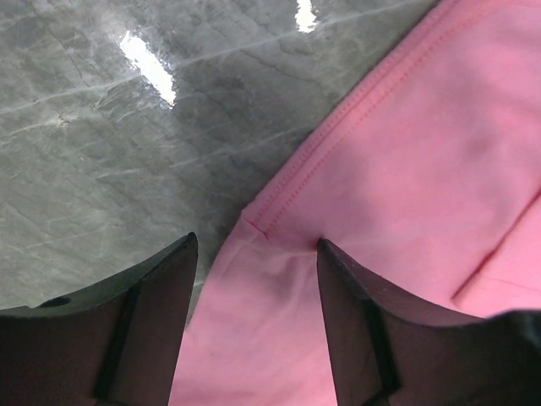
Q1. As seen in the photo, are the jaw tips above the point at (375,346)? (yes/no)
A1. Yes

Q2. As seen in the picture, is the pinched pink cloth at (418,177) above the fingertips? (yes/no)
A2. Yes

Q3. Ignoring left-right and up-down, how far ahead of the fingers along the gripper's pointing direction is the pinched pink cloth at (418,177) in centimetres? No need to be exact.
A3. 2

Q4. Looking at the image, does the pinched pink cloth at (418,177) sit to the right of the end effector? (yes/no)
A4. Yes

